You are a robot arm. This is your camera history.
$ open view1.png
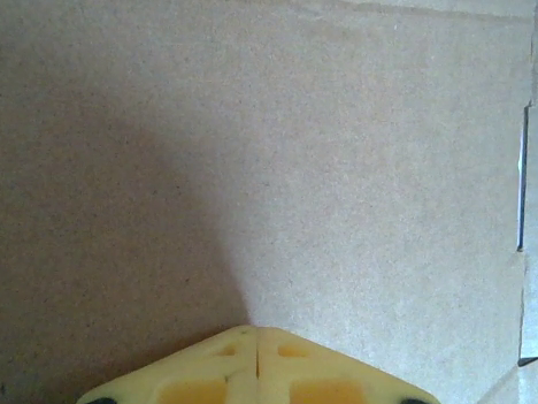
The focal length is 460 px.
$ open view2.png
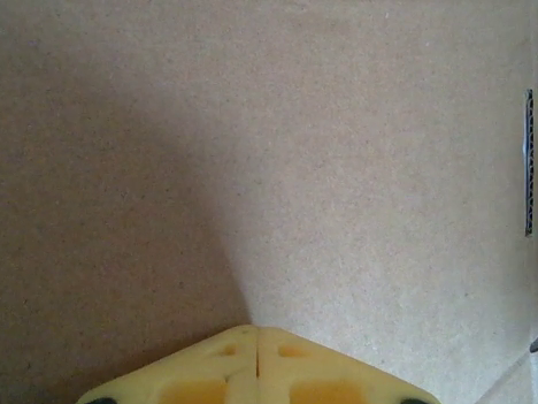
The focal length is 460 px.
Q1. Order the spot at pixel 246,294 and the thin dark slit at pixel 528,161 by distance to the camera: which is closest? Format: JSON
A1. {"estimate": "spot at pixel 246,294"}

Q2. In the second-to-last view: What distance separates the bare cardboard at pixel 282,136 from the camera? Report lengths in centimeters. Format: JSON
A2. {"estimate_cm": 9.7}

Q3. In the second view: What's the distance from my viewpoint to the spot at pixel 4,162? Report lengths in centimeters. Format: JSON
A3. {"estimate_cm": 6.4}

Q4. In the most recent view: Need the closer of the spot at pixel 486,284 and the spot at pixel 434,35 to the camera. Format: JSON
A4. {"estimate": "spot at pixel 434,35"}

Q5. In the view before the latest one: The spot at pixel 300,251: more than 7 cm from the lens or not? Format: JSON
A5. {"estimate": true}

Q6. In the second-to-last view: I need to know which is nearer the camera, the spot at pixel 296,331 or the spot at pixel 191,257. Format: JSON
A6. {"estimate": "spot at pixel 191,257"}

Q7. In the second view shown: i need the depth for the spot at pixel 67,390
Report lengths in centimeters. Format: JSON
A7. {"estimate_cm": 7.5}

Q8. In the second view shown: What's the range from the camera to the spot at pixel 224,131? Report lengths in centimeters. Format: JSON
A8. {"estimate_cm": 8.9}

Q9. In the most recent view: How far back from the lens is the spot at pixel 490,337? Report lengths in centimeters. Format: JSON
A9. {"estimate_cm": 17.9}

